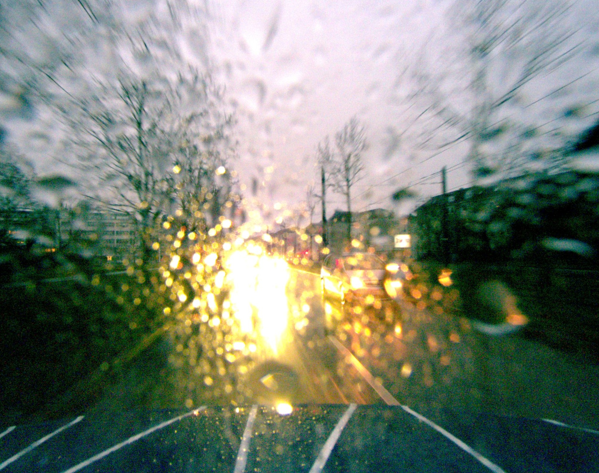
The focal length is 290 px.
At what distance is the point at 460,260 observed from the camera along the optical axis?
45.0 m

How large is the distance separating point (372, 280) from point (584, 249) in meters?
30.2

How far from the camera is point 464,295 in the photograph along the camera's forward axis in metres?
11.2

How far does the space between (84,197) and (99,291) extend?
465 cm

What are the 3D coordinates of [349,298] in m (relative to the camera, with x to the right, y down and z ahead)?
(1.49, 1.94, 9.31)

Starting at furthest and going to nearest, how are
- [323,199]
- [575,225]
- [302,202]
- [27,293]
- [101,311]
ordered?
[575,225]
[302,202]
[323,199]
[27,293]
[101,311]

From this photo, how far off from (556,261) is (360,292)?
106 feet

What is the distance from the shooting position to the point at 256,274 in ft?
60.8

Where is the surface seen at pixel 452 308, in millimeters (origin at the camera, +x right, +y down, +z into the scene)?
(3912, 1903, 8186)

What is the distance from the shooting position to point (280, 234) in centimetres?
4826

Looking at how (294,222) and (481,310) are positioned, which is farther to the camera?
(294,222)

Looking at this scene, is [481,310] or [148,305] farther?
[148,305]

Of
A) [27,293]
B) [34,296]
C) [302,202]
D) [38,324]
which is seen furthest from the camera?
[302,202]

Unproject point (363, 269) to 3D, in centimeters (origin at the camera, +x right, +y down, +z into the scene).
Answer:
(195, 105, 948)

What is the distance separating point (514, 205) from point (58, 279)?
5006 cm

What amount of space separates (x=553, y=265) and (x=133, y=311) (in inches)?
1349

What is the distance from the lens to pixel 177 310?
25.5 feet

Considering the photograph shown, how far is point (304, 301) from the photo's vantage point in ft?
33.6

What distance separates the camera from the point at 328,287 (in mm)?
10170

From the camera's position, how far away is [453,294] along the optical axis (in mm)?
11515

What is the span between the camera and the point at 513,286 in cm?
1393

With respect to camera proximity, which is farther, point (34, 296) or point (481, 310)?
point (34, 296)

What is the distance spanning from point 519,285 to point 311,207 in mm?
17615
